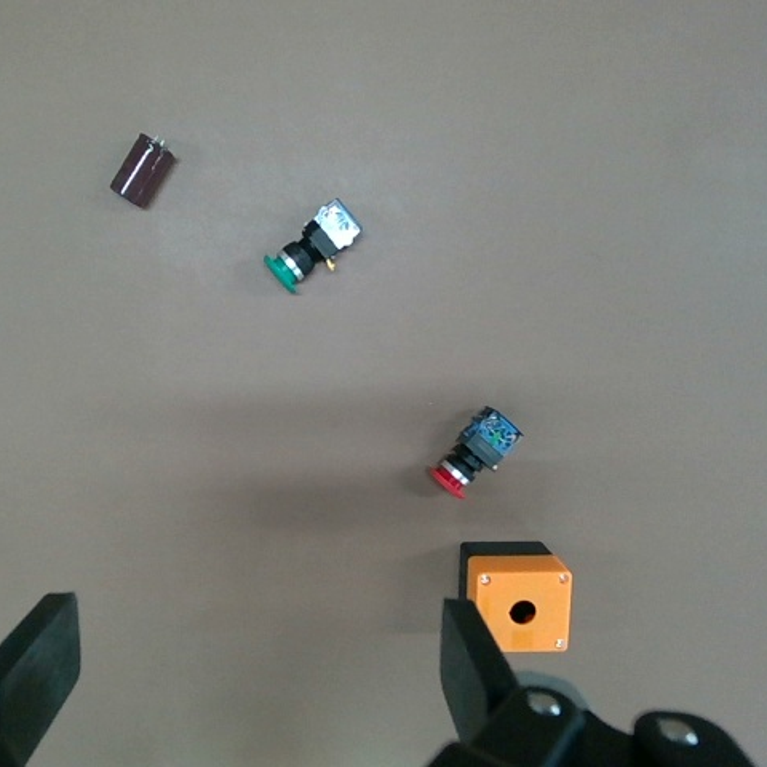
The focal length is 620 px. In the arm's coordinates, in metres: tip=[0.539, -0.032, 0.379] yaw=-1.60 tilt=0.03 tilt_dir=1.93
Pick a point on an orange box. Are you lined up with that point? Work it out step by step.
Orange box: pixel (516, 582)
Going straight down, the gripper lands at: (299, 399)
Error right in the image ≈ 0.176 m
Error up in the image ≈ -0.143 m
Image right, in the arm's axes = (cos(yaw), sin(yaw)) = (cos(-1.60), sin(-1.60)) = (-0.029, -1.000)
Image up, in the arm's axes = (-sin(yaw), cos(yaw)) = (1.000, -0.029)
Move = error right * image right + error up * image up = 0.176 * (-0.029, -1.000) + (-0.143) * (1.000, -0.029) = (-0.148, -0.172) m
New position = tip + move = (0.539, -0.032) + (-0.148, -0.172) = (0.391, -0.204) m
Distance to move = sqrt((-0.148)^2 + (-0.172)^2) = 0.227 m
Lined up (within 0.02 m)? 0.227 >= 0.02, so no
